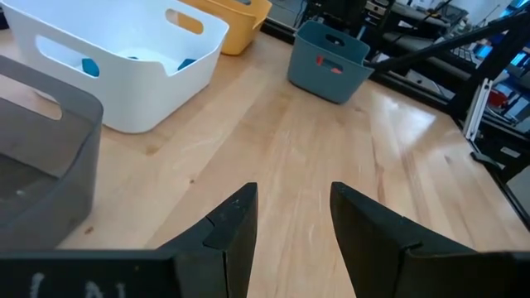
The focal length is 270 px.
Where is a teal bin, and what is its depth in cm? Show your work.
Position in the image: (328, 71)
Edges: (293, 47), (364, 79)
Size in the image = sqrt((364 - 293)**2 + (79 - 47)**2) = 78 px
True size ~ 12.8 cm
Depth = focal length * true size / size in the image = 270 * 12.8 / 78 = 44.3 cm
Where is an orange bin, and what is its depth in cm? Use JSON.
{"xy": [243, 16], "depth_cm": 42.9}
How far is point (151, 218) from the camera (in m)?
0.197
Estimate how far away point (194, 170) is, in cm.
24.8
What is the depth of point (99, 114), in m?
0.153
